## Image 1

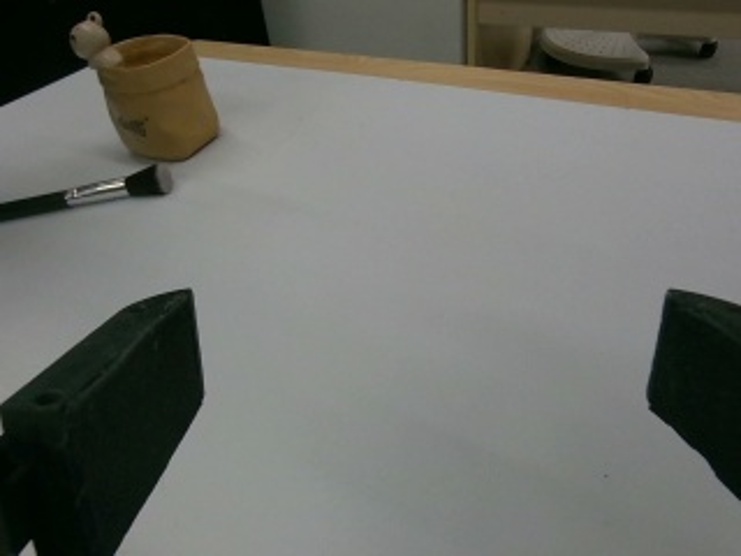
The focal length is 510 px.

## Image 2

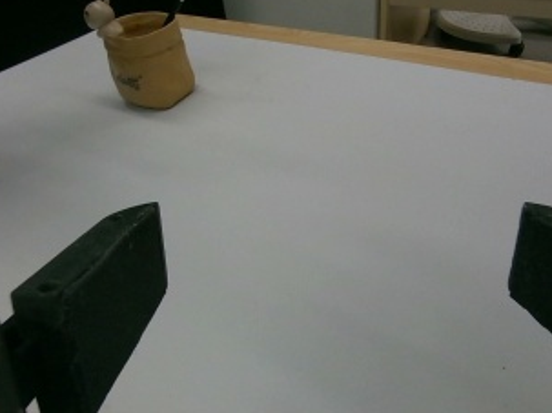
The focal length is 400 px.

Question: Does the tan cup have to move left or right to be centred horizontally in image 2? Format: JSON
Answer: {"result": "right"}

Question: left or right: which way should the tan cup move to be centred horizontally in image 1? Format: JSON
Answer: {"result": "right"}

